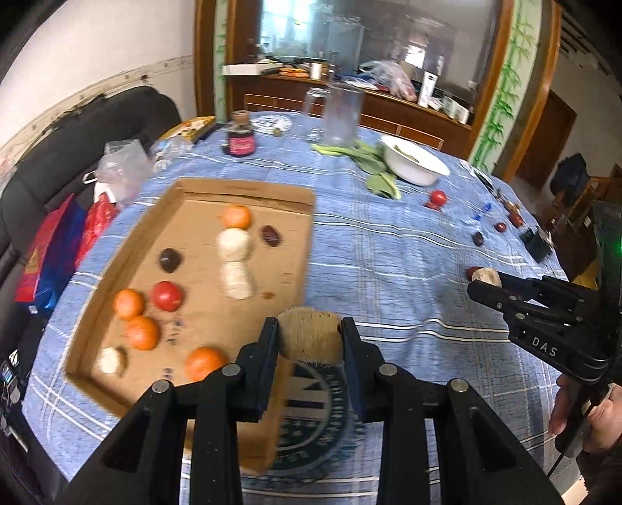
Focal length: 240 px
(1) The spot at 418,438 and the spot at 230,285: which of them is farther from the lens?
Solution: spot at 230,285
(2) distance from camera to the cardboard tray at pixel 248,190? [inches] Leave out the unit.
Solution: 12.0
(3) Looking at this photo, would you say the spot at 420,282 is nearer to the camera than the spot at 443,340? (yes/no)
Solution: no
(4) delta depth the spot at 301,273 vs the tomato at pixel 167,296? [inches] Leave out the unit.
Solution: 2.5
